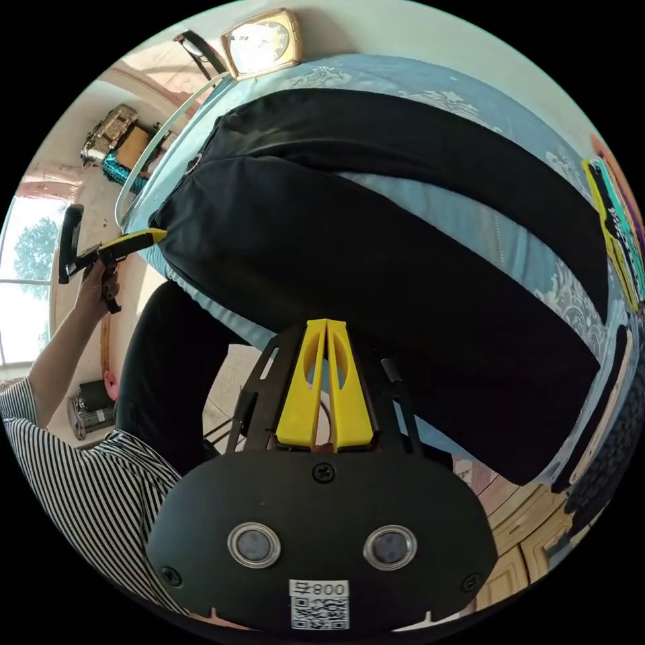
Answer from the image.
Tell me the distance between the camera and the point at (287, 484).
about 1.6 inches
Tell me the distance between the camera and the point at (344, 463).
about 1.8 inches
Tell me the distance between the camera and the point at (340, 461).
about 1.8 inches
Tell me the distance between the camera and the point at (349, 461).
about 1.8 inches
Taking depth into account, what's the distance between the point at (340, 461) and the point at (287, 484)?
about 0.6 inches
